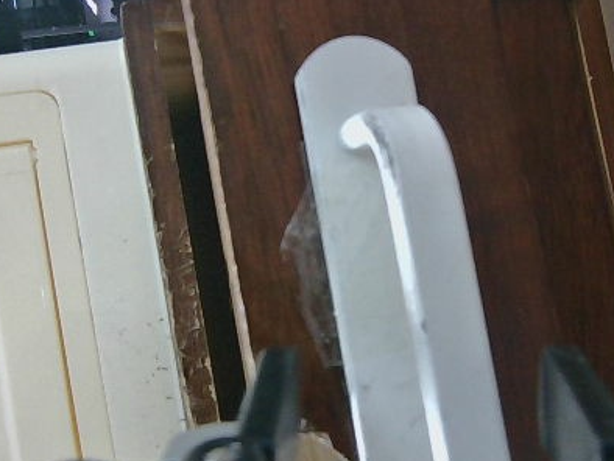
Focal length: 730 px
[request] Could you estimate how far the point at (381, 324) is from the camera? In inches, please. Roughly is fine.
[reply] 7
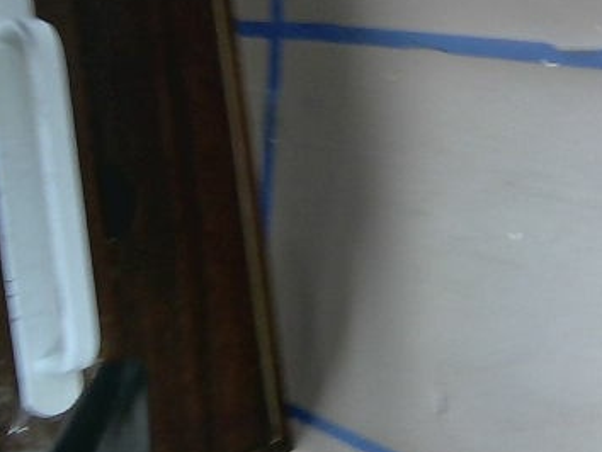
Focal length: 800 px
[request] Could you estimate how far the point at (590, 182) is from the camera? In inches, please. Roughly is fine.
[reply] 14
